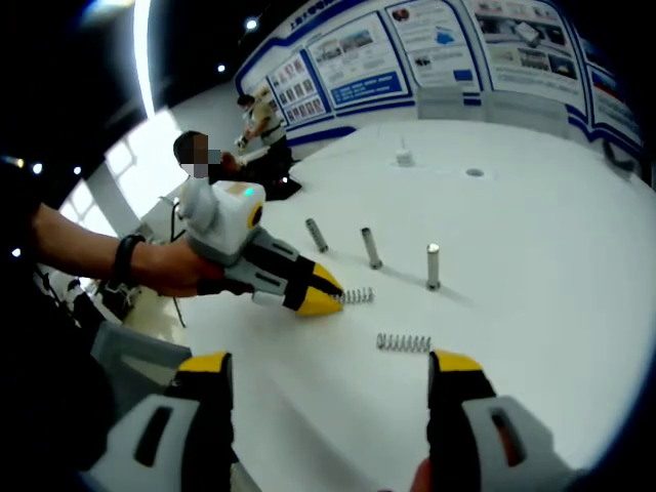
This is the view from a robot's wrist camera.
How far from the camera would you say point column 297, row 374 is?
(A) 19.6 cm
(B) 42.0 cm
(C) 90.2 cm
(D) 9.1 cm
(A) 19.6 cm
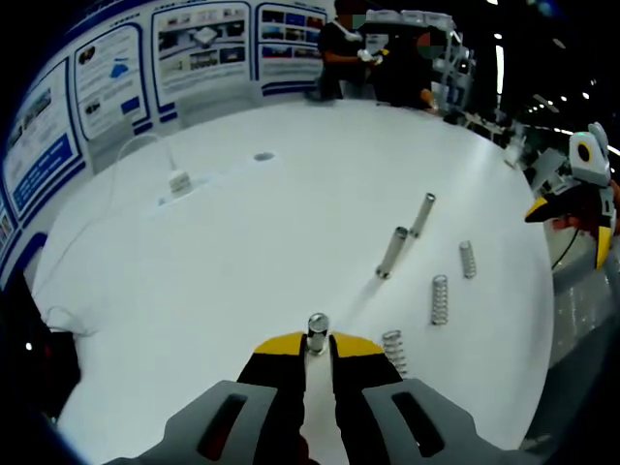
How far from the camera would you say point column 261, row 399 is?
(A) 10.6 cm
(B) 4.9 cm
(B) 4.9 cm
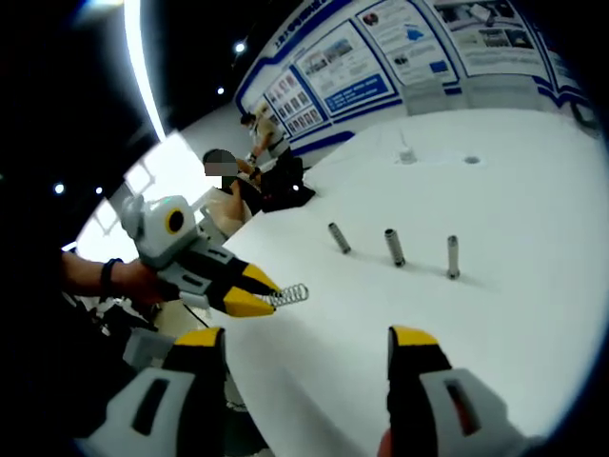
How far from the camera would you say point column 189, row 164 is?
(A) 187.9 cm
(B) 358.0 cm
(B) 358.0 cm
